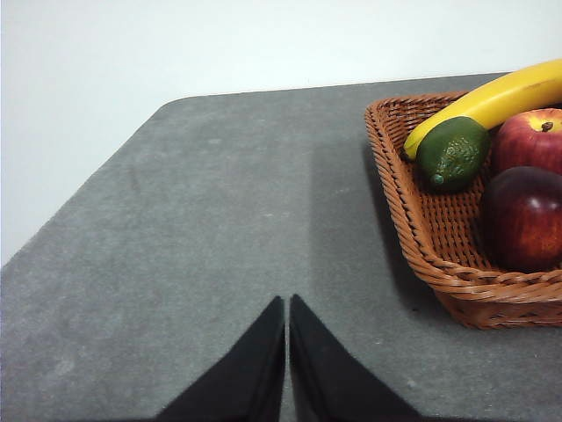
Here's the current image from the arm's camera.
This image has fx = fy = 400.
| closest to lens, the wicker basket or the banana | The wicker basket |
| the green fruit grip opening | 2.1 inches |
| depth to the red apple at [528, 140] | 11.8 inches |
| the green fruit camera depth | 13.0 inches |
